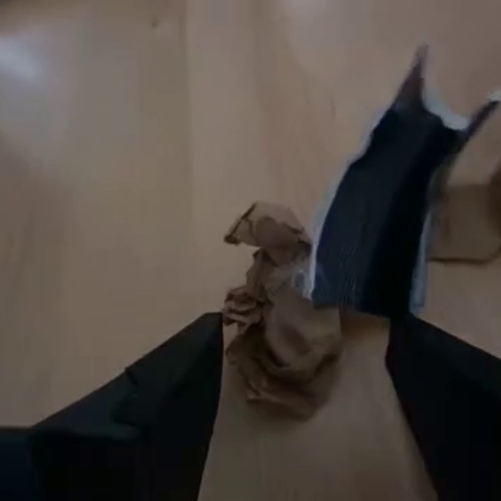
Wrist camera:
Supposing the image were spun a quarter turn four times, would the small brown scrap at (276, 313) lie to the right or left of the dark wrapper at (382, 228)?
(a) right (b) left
b
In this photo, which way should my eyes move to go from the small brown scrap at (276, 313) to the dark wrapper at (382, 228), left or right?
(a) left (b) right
b
